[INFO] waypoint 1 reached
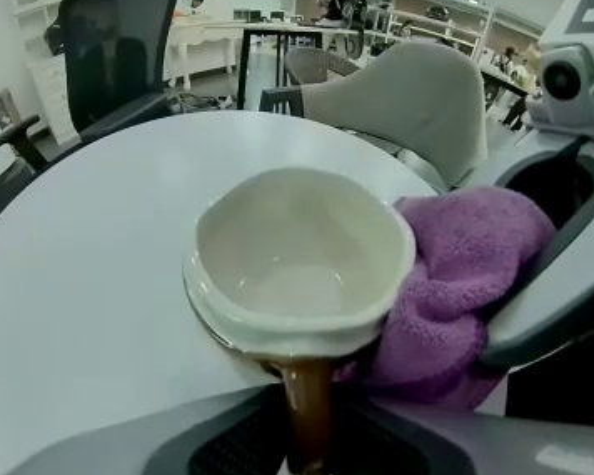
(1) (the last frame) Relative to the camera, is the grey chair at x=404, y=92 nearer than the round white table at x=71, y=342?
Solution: no
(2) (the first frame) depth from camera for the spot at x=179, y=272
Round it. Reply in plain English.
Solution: It's roughly 7 inches from the lens.
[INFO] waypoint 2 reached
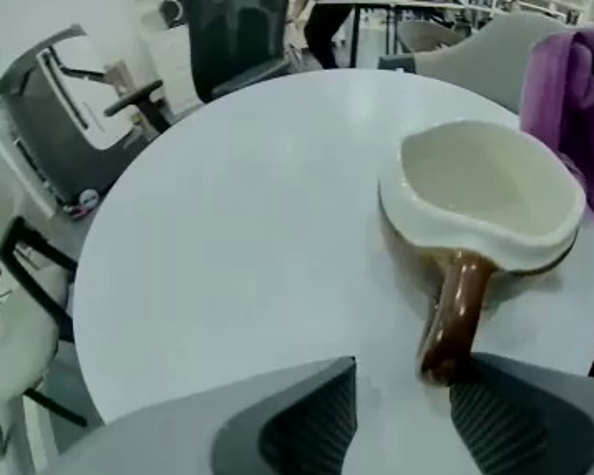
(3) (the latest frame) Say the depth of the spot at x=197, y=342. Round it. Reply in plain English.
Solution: 8 inches.
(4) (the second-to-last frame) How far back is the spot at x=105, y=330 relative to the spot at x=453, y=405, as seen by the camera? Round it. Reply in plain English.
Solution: The spot at x=105, y=330 is farther by 3 inches.
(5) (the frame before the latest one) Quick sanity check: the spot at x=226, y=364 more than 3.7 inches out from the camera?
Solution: yes
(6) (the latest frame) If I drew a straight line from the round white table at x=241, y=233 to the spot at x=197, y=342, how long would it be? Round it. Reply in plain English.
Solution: Estimated: 4 inches.
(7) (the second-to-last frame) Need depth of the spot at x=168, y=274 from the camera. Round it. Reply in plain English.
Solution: 7 inches, roughly.
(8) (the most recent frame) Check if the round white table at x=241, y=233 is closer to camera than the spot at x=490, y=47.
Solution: yes
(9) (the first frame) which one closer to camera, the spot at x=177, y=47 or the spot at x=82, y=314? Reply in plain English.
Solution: The spot at x=82, y=314, I think.
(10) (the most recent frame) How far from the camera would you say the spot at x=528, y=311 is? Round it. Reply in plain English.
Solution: It's roughly 5 inches from the lens.
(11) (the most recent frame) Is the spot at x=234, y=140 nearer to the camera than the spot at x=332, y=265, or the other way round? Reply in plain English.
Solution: Pretty sure it's the spot at x=332, y=265.
